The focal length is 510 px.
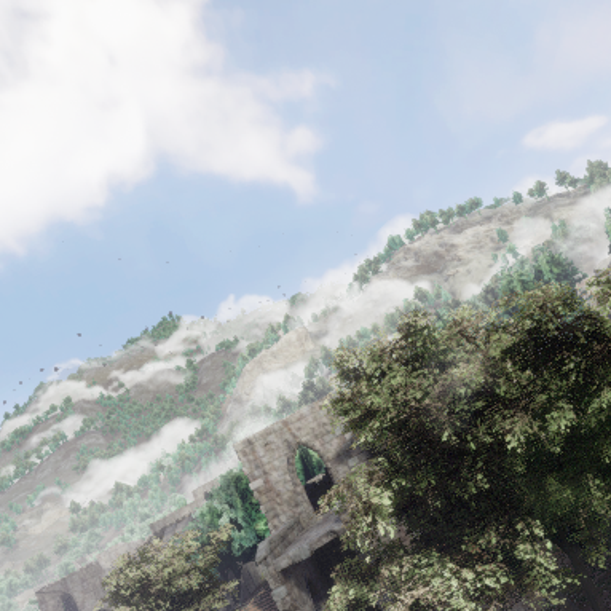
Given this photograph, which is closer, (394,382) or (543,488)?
(543,488)

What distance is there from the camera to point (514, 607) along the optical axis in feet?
58.8

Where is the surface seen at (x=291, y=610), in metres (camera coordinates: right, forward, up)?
(-0.43, 19.11, -11.58)

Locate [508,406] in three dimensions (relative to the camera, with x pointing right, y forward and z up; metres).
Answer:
(4.25, 10.07, -2.13)

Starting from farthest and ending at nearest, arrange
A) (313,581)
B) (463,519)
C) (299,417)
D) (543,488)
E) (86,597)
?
1. (86,597)
2. (299,417)
3. (313,581)
4. (463,519)
5. (543,488)

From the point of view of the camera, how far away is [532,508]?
10.4 meters

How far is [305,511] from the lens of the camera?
2502 centimetres

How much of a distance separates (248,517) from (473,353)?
27.0m

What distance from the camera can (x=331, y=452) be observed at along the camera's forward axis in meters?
25.4

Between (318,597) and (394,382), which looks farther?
(318,597)

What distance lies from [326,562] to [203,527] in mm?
15701

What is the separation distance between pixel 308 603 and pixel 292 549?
2725 millimetres

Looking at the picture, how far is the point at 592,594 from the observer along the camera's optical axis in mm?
11818

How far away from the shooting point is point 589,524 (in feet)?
36.9

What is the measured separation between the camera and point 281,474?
2571 cm

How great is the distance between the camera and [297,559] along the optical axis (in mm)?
19538

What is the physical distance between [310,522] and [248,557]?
18056 millimetres

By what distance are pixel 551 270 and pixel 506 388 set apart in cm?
5696

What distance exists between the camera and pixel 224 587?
27880 mm

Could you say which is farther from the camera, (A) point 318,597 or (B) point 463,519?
(A) point 318,597

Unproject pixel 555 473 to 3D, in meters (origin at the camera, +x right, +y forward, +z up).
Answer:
(5.92, 11.16, -3.99)

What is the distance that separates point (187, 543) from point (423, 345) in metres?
20.7

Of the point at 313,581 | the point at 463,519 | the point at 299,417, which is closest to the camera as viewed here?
the point at 463,519
